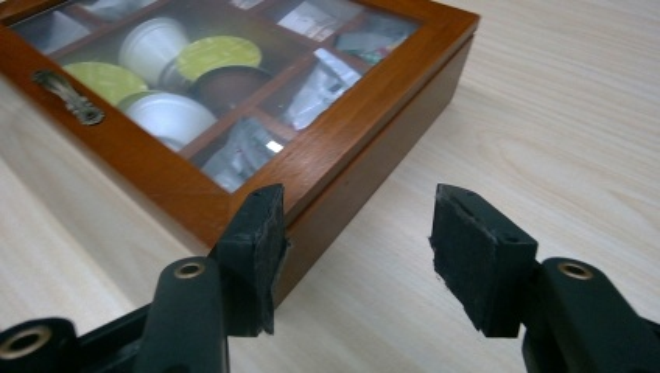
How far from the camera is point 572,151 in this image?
21.8cm

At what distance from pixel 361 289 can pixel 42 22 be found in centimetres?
26.3

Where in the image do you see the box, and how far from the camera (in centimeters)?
(366, 146), 15.5 centimeters

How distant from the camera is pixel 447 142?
0.737 feet

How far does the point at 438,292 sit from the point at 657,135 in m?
0.19

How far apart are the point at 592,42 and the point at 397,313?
290 millimetres

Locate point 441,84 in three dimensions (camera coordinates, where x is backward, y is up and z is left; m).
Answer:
(-0.198, 0.060, -0.066)

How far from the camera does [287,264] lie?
0.476 feet

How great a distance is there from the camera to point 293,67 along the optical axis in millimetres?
189

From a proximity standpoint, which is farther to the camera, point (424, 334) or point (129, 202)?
point (129, 202)

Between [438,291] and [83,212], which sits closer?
[438,291]

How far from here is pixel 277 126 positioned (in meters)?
0.16

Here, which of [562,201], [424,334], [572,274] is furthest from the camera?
[562,201]

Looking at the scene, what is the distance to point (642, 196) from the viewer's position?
0.20 metres

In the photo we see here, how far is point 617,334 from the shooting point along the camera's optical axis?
0.05m

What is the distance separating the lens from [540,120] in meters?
0.23

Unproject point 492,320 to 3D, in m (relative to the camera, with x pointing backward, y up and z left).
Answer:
(-0.072, -0.029, -0.035)

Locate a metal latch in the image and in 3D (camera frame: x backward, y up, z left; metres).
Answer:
[69,97], at (-0.160, 0.043, 0.124)
